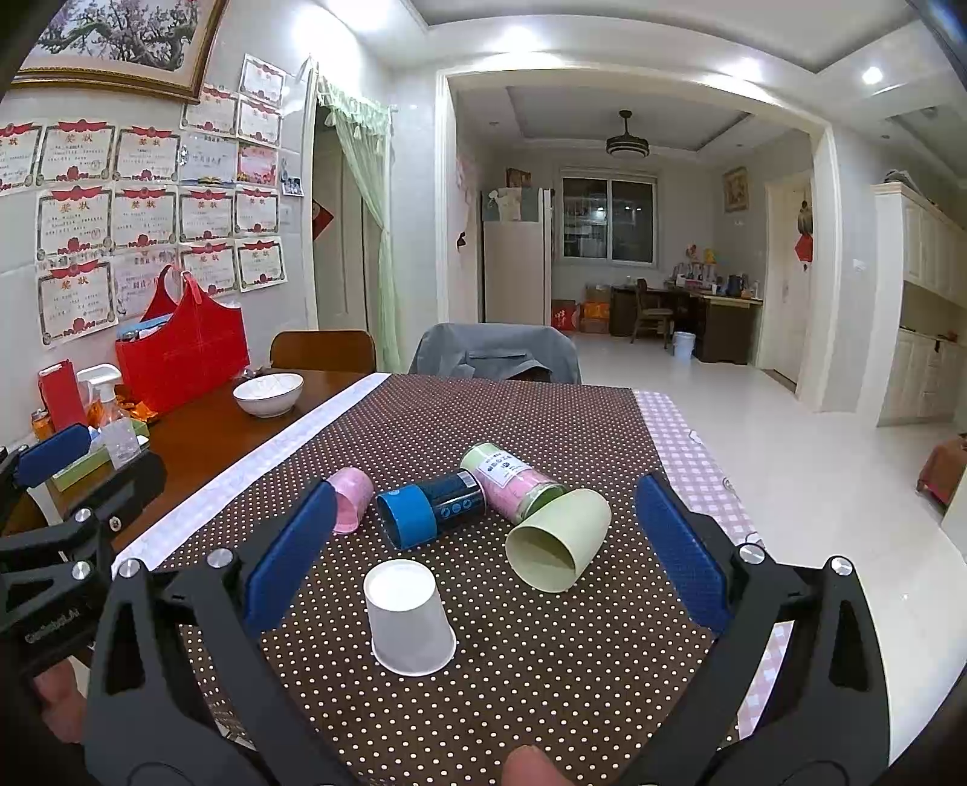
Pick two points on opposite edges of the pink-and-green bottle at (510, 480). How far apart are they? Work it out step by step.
Actual size ≈ 6.4 cm
Endpoints: (494, 508), (522, 461)
Apparent size = sqrt((522 - 494)^2 + (508 - 461)^2) = 55 px
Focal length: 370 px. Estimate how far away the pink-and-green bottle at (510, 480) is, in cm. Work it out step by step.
Depth = focal length * actual size / apparent size = 370 * 6.4 / 55 = 43.1 cm
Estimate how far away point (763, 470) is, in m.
1.582
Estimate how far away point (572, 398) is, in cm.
79.6
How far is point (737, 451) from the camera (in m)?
1.797
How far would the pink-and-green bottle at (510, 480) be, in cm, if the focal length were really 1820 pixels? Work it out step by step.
Depth = focal length * actual size / apparent size = 1820 * 6.4 / 55 = 211.8 cm
